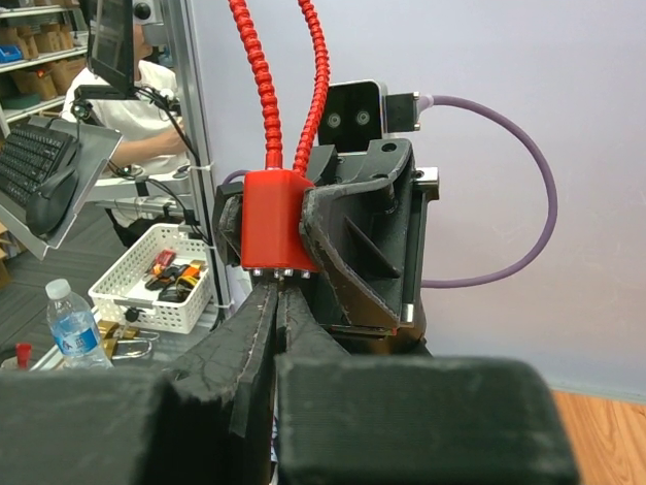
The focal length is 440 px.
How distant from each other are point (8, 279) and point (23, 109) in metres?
1.949

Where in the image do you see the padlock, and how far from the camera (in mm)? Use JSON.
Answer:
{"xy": [277, 224], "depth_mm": 131}

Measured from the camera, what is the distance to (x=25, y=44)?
367.5 centimetres

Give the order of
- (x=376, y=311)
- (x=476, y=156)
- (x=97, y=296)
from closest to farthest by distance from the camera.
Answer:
1. (x=376, y=311)
2. (x=476, y=156)
3. (x=97, y=296)

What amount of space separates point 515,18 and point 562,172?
219 millimetres

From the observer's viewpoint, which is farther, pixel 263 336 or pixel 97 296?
pixel 97 296

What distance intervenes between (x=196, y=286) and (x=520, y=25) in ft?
2.239

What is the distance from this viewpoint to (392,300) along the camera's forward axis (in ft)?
0.620

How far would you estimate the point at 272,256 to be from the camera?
13.1 cm

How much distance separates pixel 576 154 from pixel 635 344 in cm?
35.0

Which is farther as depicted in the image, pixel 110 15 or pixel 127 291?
pixel 127 291

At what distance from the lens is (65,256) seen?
9.002 ft

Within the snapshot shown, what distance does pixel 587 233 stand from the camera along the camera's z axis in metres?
0.671

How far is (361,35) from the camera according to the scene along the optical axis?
603 millimetres

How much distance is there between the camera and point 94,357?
69.2cm

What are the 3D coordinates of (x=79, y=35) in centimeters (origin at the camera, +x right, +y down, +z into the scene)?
(-233.7, -198.4, 406.3)

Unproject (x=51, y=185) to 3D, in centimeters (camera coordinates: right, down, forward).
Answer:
(-35.8, -7.5, 55.7)

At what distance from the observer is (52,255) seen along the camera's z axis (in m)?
2.748
